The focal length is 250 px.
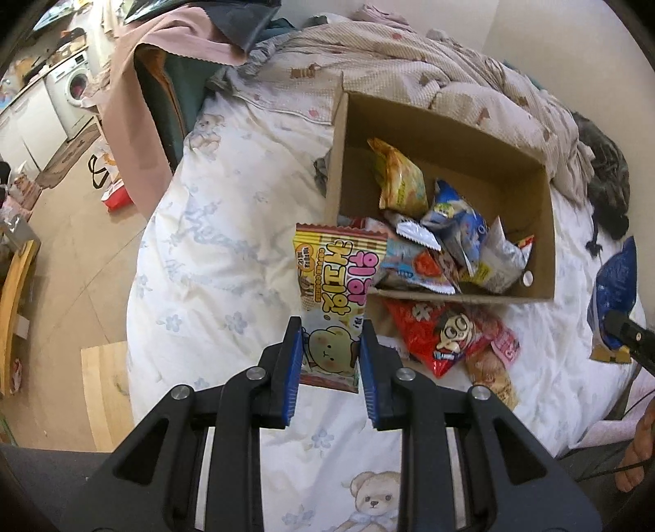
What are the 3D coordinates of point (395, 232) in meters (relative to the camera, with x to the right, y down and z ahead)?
(0.061, -0.028, 0.228)

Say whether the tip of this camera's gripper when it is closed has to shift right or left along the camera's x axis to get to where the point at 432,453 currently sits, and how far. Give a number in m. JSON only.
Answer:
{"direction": "right", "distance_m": 0.025}

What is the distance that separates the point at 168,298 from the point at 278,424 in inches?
9.48

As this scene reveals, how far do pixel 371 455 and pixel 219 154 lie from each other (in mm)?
466

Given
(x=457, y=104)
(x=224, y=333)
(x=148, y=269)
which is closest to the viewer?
(x=224, y=333)

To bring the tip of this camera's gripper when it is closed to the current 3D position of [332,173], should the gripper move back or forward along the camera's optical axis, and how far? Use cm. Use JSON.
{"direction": "forward", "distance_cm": 6.3}

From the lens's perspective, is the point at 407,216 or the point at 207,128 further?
the point at 207,128

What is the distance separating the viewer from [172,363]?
0.205 meters

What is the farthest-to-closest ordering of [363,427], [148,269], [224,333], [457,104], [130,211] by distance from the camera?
1. [130,211]
2. [457,104]
3. [148,269]
4. [224,333]
5. [363,427]

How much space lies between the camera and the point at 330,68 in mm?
468

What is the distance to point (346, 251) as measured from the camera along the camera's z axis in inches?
3.81

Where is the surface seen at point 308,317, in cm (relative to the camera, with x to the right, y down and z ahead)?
(-0.9, 2.4, 10.7)

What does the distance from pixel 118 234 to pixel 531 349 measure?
4.259 feet

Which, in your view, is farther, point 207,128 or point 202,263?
point 207,128

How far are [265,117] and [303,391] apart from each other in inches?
18.64

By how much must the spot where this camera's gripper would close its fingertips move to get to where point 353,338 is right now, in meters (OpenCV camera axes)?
(0.011, -0.001, -0.024)

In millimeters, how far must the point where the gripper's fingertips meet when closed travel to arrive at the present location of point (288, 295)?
139

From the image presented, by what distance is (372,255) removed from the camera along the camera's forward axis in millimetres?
95

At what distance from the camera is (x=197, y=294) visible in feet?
0.801

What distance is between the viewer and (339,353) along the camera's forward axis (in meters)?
0.112

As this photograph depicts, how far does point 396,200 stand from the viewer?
0.225m

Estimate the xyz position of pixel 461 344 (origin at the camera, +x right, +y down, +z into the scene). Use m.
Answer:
(0.119, 0.074, 0.196)

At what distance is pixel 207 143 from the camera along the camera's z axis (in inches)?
14.94

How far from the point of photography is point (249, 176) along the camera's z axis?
34.5 centimetres

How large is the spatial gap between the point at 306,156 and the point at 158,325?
327mm

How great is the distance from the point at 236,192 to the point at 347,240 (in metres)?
0.282

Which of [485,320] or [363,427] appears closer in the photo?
[363,427]
